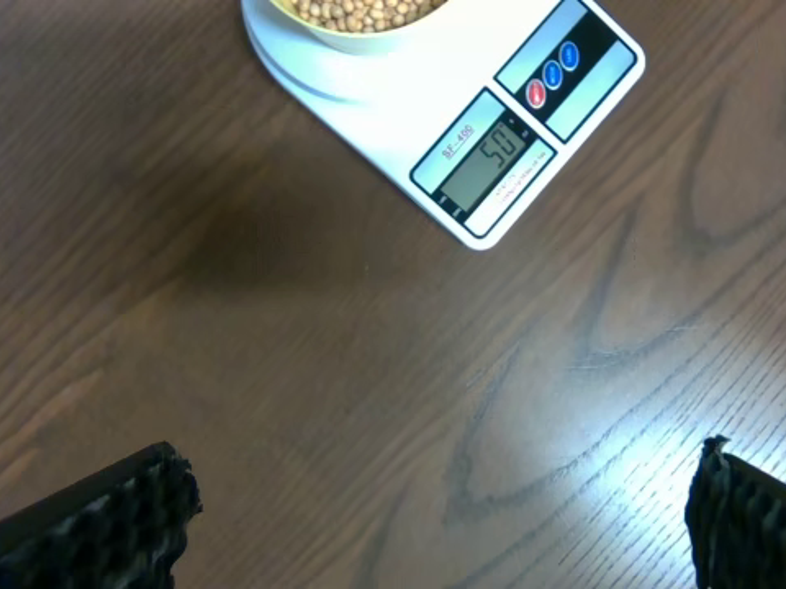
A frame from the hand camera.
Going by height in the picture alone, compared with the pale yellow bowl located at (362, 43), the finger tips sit lower.
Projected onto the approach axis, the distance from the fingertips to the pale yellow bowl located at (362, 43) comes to 8.1 in.
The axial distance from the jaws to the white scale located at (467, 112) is 9.5 in.
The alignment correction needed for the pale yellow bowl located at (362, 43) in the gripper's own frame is 1.5 in to the left and 2.7 in up.
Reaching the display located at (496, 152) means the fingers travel 1.2 in to the right, 0.5 in up and 9.2 in forward.
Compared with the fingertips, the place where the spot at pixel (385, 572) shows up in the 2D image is lower.
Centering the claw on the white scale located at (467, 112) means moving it 0.5 in to the right and 1.3 in up.
